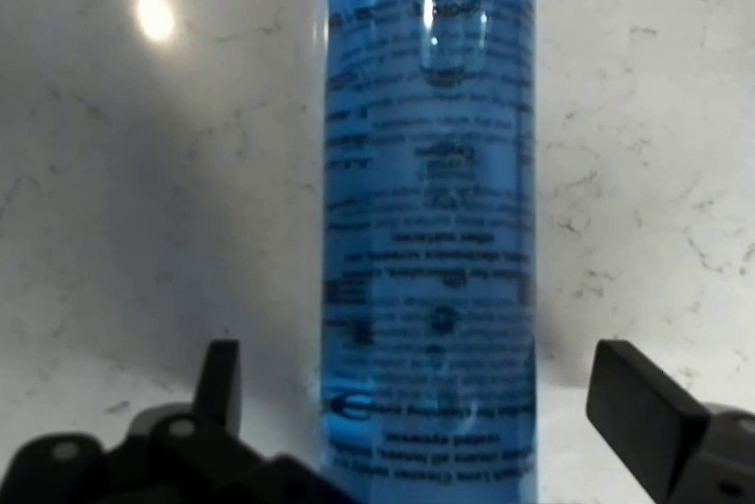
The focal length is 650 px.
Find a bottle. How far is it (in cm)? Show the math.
Pixel: (429, 384)
Edge pixels: (324, 242), (534, 241)
Size in the image = √((534 - 324)² + (242 - 241)²) = 210 px
Physical size ≈ 4.3 cm
Depth = focal length · physical size / size in the image = 650 · 4.3 / 210 = 13.3 cm
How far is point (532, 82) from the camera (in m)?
0.14
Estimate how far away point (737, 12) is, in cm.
17.8
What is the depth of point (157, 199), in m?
0.17
